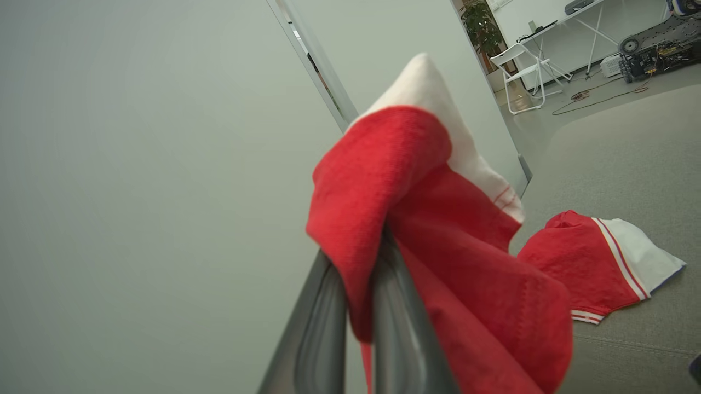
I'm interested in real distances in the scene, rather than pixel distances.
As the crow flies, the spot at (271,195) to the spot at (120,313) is 0.310 m.
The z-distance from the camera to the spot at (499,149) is 1.291 m.
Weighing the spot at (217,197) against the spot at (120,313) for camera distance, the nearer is the spot at (120,313).
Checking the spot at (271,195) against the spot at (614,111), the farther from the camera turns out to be the spot at (614,111).
